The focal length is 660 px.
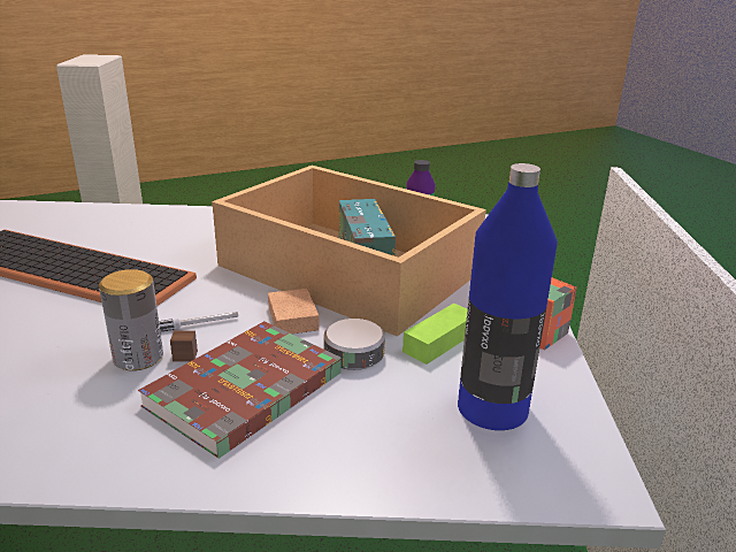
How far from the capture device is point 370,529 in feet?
2.191

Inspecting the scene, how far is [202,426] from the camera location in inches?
29.20

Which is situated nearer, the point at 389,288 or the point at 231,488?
the point at 231,488

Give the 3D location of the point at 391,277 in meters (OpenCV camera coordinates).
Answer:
(0.033, 0.002, 0.929)

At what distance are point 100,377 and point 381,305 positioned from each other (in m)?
0.394

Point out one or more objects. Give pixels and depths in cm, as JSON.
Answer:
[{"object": "keyboard", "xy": [77, 267], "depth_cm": 110.3}, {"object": "book", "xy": [239, 386], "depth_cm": 80.7}, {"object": "can", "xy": [131, 319], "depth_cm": 83.5}]

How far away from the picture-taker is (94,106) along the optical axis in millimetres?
1975

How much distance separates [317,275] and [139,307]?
283mm

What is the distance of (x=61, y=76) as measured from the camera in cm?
193.7

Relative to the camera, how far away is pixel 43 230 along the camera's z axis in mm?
1277

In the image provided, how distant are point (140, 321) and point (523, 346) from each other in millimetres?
479

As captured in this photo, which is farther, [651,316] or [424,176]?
[424,176]

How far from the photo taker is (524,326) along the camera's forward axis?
2.357 ft

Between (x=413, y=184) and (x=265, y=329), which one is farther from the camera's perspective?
(x=413, y=184)

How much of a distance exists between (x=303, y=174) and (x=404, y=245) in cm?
24.1

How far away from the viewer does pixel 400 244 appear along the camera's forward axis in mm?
1216

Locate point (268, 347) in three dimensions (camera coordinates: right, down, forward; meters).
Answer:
(-0.134, 0.097, 0.886)

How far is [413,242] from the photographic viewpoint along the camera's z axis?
119.7cm
